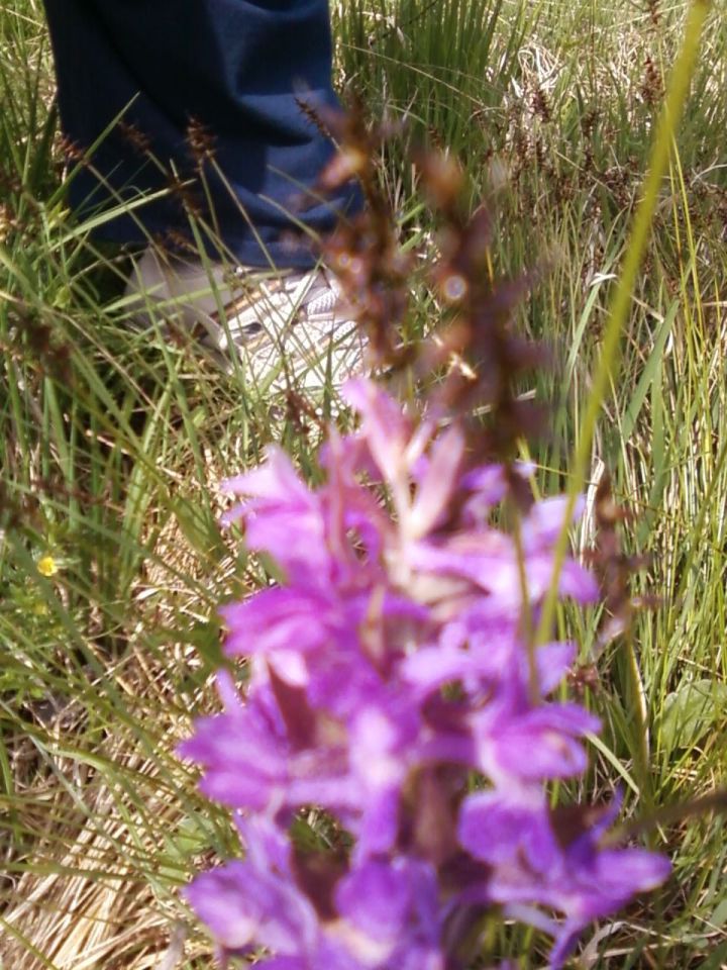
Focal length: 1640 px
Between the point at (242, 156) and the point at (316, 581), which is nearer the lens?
point at (316, 581)
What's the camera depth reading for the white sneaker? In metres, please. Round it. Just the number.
1.6
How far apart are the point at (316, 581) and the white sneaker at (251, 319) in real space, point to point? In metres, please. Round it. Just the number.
0.7
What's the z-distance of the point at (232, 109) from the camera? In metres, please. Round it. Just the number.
1.6
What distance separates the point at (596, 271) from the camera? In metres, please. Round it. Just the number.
1.6
